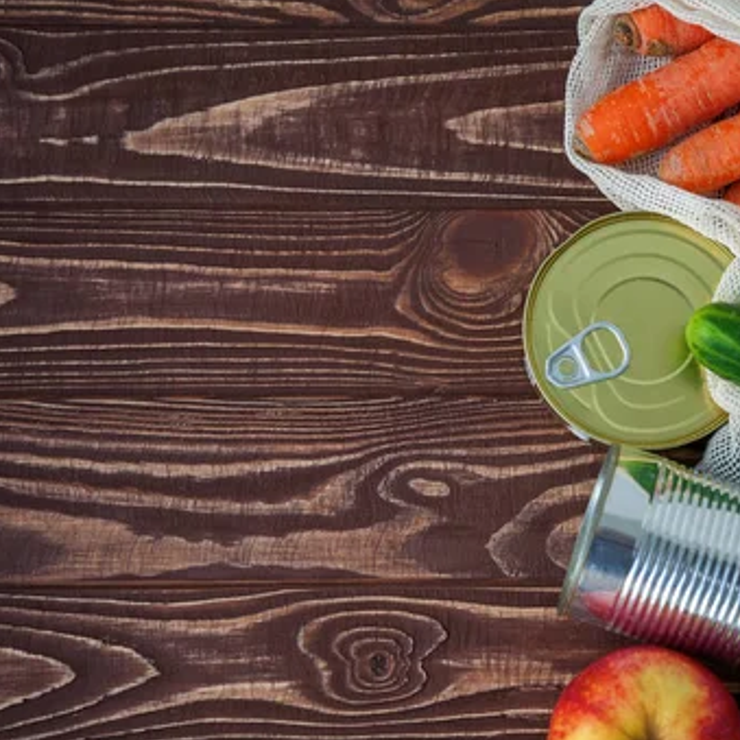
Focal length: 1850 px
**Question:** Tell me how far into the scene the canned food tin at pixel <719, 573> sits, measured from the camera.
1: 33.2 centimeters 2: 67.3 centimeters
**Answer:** 2

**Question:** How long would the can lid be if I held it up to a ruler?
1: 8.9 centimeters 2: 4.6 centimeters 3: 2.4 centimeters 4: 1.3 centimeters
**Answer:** 1

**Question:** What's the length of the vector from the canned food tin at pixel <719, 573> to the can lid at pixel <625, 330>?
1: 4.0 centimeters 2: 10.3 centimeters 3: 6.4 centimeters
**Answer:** 2

